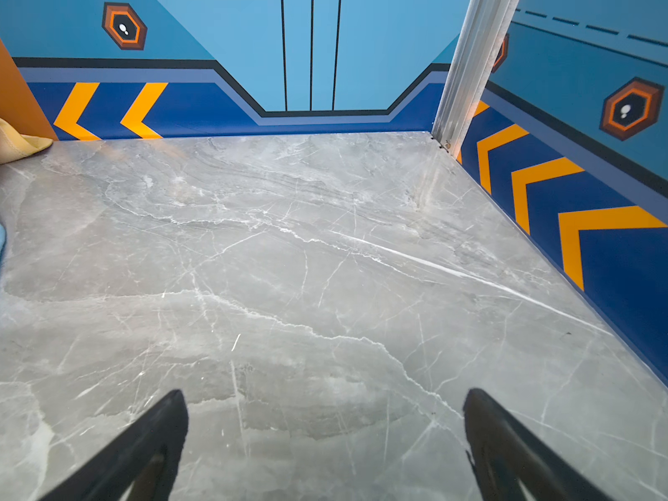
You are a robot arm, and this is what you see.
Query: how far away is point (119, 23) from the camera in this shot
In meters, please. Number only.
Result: 0.316
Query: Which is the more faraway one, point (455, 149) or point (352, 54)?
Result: point (455, 149)
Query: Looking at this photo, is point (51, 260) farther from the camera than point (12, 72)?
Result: nope
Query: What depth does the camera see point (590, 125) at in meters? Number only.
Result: 0.286
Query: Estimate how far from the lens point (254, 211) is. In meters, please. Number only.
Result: 0.284
